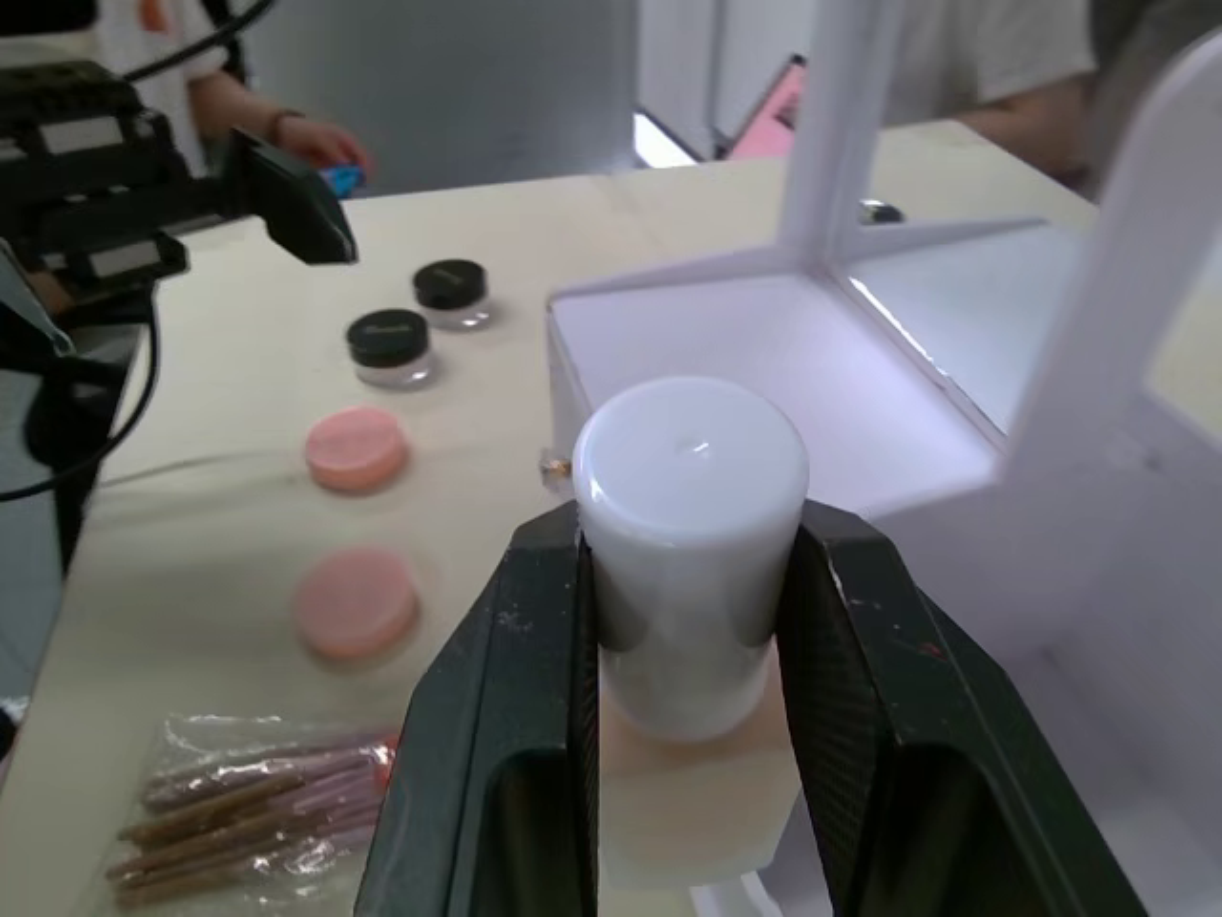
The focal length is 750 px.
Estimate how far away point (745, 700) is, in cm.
9.8
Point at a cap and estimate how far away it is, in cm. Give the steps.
Location: (447, 285)
Edges: (415, 285), (485, 285)
Span in pixels = 485 - 415 = 70 px
Physical span ≈ 4.9 cm
Depth = focal length · physical span / span in pixels = 750 · 4.9 / 70 = 52.5 cm
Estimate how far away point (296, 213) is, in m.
0.221
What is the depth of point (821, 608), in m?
0.076
